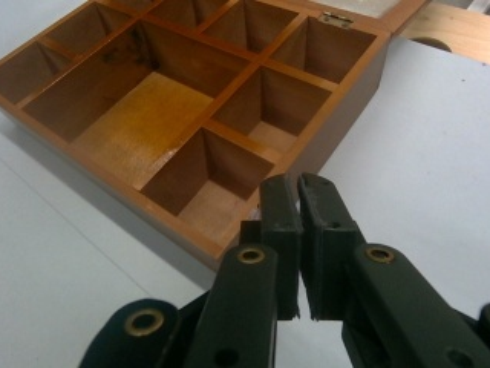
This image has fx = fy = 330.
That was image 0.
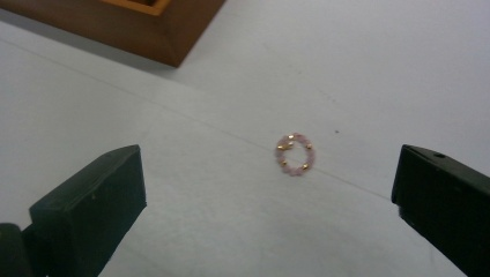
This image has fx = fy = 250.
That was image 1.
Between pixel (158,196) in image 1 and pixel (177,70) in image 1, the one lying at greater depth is pixel (177,70) in image 1.
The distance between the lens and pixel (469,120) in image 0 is 9 in.
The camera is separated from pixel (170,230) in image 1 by 6 in.
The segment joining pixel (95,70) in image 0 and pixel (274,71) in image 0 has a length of 6 in.
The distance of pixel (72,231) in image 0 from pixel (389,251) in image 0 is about 9 in.
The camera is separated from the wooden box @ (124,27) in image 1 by 7 in.
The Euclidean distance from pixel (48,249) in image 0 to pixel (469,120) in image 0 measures 12 in.
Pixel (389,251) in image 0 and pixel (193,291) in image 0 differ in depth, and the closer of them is pixel (389,251) in image 0.
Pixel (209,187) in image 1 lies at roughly 6 in from the camera.
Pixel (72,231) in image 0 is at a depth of 9 in.
